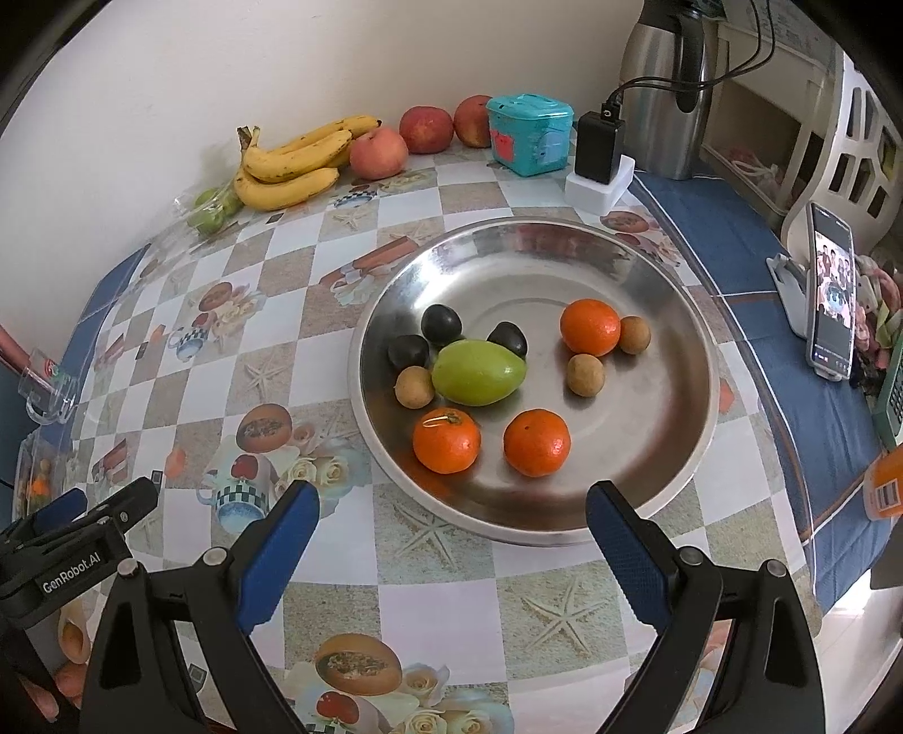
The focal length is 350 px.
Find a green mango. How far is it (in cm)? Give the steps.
Location: (472, 373)
Edge pixels: (436, 359), (517, 386)
Span in pixels = sqrt((517 - 436)^2 + (386 - 359)^2) = 85 px
Physical span: about 4.9 cm
Distance from the camera = focal length * physical span / span in pixels = 350 * 4.9 / 85 = 20.2 cm
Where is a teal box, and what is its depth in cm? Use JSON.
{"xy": [528, 126], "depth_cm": 27.6}
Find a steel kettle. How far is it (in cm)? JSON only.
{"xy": [650, 121], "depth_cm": 28.8}
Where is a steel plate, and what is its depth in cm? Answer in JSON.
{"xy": [644, 434], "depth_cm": 19.2}
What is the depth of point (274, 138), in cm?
39.6
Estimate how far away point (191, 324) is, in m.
0.307
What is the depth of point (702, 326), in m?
0.185
